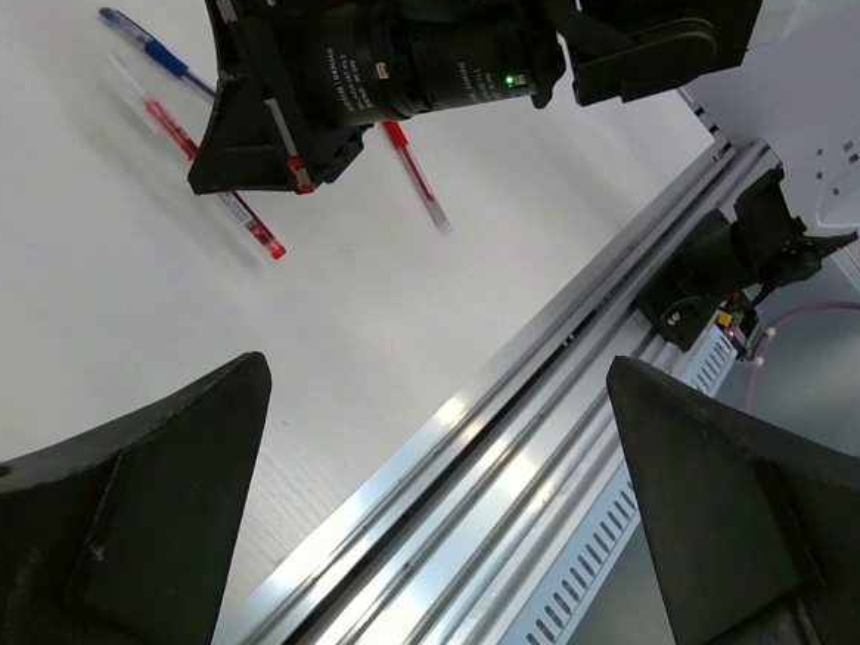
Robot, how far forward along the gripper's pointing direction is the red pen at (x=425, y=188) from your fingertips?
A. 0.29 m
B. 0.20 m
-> A. 0.29 m
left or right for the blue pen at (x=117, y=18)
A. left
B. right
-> A. left
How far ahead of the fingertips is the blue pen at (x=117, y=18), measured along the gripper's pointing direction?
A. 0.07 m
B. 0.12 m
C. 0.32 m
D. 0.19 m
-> C. 0.32 m
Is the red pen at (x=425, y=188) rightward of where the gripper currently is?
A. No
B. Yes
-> A. No
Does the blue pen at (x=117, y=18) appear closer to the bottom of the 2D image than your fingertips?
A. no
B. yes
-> A. no
